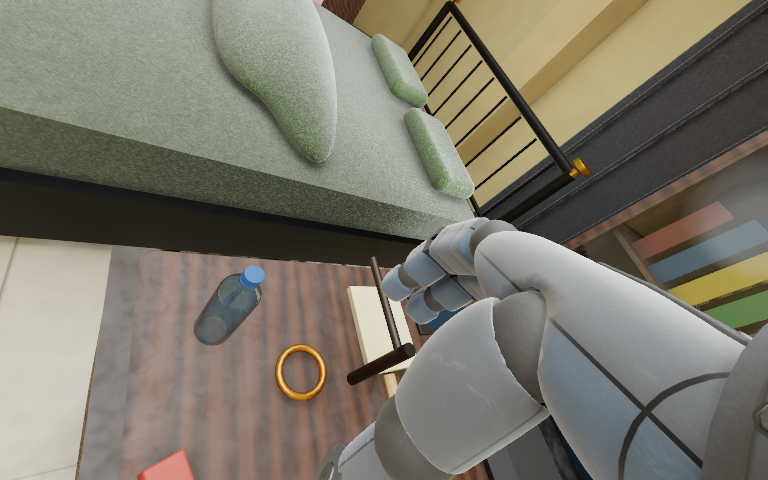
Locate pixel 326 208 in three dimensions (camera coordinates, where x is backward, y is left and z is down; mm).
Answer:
(-1445, 252, -138)

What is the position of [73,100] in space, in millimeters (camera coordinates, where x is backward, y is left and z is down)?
(-886, 836, -375)

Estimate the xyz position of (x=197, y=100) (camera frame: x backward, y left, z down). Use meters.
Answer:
(-1.161, 0.657, -0.492)

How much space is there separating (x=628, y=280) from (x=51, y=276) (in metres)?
1.586

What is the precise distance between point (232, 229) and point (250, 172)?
0.966 feet

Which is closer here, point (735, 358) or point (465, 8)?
point (735, 358)

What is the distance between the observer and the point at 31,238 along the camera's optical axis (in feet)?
3.746

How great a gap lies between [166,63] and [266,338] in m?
1.103

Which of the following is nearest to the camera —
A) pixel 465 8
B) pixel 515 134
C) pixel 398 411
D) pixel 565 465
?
pixel 398 411

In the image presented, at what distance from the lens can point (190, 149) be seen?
3.382ft

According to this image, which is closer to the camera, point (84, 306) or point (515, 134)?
point (84, 306)

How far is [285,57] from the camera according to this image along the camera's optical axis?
1413 mm

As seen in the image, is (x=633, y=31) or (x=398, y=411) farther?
(x=633, y=31)

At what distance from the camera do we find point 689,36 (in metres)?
2.162

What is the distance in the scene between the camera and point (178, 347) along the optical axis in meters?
0.563

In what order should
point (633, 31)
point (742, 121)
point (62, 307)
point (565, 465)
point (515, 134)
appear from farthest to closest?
point (515, 134) → point (633, 31) → point (742, 121) → point (62, 307) → point (565, 465)

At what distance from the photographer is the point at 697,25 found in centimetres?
213.8

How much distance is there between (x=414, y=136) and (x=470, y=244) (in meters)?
2.007

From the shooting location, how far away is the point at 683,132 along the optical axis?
6.524 feet

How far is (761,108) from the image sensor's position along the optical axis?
1.756 m

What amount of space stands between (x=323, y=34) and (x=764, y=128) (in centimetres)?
235.7

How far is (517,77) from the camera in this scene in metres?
2.778

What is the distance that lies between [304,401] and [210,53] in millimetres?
1400
